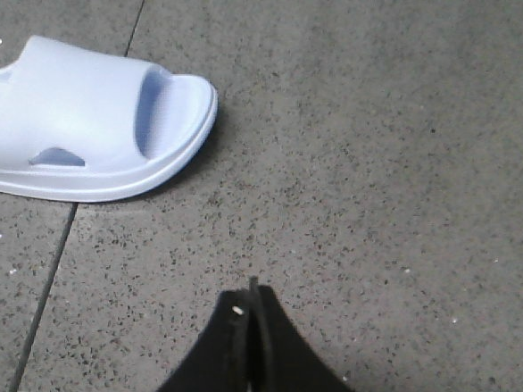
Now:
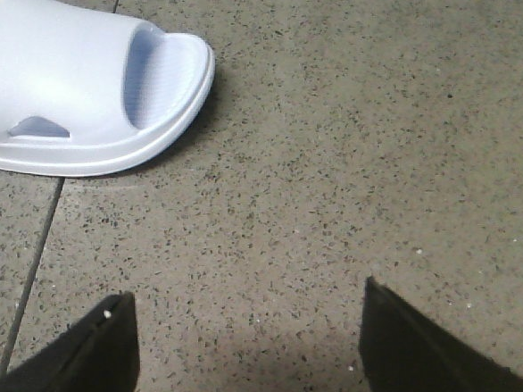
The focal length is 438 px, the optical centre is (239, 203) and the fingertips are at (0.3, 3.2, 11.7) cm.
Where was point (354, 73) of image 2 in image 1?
[345, 110]
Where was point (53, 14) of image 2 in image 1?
[73, 58]
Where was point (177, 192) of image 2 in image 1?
[182, 216]
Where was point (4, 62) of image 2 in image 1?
[29, 99]
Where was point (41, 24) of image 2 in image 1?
[62, 67]
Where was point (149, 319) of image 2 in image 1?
[155, 332]
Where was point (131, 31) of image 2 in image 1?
[143, 73]
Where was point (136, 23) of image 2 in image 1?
[147, 66]
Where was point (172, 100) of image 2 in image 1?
[178, 133]
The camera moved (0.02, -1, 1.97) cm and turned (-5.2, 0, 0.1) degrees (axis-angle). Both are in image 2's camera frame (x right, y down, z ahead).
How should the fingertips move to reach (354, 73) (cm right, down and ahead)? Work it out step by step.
In image 1: (345, 110)
Lens distortion: small
With the camera's turn undone = (345, 110) rotated by (5.2, 0, -0.1) degrees = (347, 67)
Disparity in x = 347 - 354 = -7 px, too small to triangulate
Estimated depth ~ 30.0 cm
Right of the camera = (x - centre x) * depth / focal length = (354 - 239) * 30.0 / 438 = 7.9 cm
Down from the camera = (y - centre y) * depth / focal length = (73 - 203) * 30.0 / 438 = -8.9 cm
From the fingertips = (right, down, depth) - fingertips = (7.9, -8.9, 30.0) - (0.3, 3.2, 11.7) = (7.6, -12.1, 18.3) cm
Between the fingers? no
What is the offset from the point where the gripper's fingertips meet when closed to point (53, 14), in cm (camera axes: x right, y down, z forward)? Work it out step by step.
In image 1: (73, 58)
Lens distortion: small
With the camera's turn undone = (73, 58) rotated by (5.2, 0, -0.1) degrees = (67, 13)
Disparity in x = 67 - 53 = 14 px
Pixels from centre = 67 - 239 = -172 px
Depth = (focal length * move right - pixels from centre * move ahead) / disparity = (438 * 0.02 - (-172) * 1.97) / 14 = (8.76 - (-338.84)) / 14 = 347.6 / 14 = 24.8 cm
Right of the camera ~ -10.4 cm
Down from the camera ~ -10.6 cm
From the fingertips = (right, down, depth) - fingertips = (-10.4, -10.6, 24.8) - (0.3, 3.2, 11.7) = (-10.7, -13.8, 13.1) cm
Between the fingers? no
